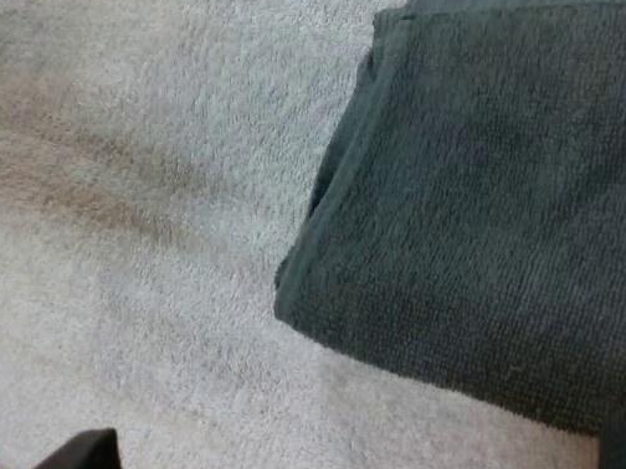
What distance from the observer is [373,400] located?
1.005ft

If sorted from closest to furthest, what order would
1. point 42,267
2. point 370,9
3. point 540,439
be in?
point 540,439
point 370,9
point 42,267

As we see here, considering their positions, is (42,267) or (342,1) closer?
(342,1)

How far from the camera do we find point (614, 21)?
26.1 centimetres

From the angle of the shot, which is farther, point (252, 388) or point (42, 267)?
point (42, 267)

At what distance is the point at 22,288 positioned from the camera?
43.1 centimetres

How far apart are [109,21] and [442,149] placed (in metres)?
0.231

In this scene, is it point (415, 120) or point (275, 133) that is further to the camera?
point (275, 133)

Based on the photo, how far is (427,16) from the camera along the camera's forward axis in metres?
0.300

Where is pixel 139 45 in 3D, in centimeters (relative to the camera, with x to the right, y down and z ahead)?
(-9.3, -10.1, 40.8)

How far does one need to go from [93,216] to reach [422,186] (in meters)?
0.202

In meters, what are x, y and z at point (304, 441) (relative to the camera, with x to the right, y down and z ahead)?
(-0.003, 0.088, 0.321)

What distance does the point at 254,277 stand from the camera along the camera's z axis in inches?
13.64

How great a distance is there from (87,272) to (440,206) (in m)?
0.212

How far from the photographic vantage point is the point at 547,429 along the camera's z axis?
0.883 feet

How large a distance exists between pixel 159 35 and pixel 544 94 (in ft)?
0.711

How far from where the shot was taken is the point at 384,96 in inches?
11.86

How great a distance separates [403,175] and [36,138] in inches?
9.87

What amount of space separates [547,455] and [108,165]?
264mm

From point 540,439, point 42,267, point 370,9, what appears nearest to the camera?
point 540,439

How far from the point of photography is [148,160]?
39.2 centimetres

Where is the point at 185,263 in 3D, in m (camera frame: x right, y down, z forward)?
(-0.062, 0.014, 0.369)

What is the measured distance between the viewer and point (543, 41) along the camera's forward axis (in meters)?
0.271
